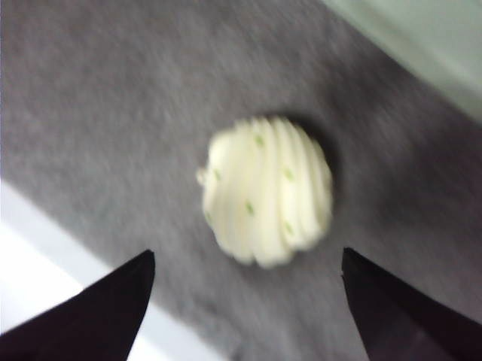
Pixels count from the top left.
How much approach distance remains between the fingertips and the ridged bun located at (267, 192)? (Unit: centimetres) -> 1.4 centimetres along the approach axis.
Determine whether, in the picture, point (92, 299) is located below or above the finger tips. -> In the picture, point (92, 299) is below the finger tips.
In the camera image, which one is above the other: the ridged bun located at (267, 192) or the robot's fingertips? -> In the camera image, the ridged bun located at (267, 192) is above the robot's fingertips.
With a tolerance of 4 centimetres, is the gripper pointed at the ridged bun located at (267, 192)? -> yes
